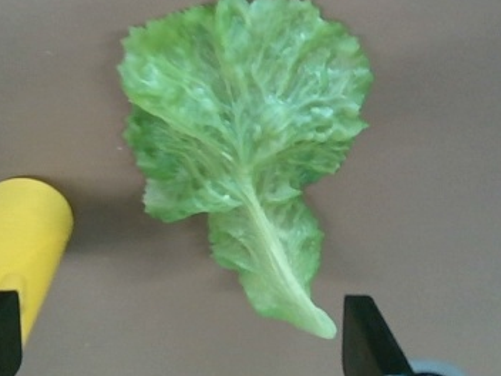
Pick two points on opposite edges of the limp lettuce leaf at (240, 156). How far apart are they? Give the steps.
Physical size ~ 10.3 cm
Edge pixels: (126, 140), (335, 170)
Apparent size = sqrt((335 - 126)**2 + (170 - 140)**2) = 211 px
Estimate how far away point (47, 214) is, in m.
0.263
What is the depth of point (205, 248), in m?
0.299
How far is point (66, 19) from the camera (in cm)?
24.8
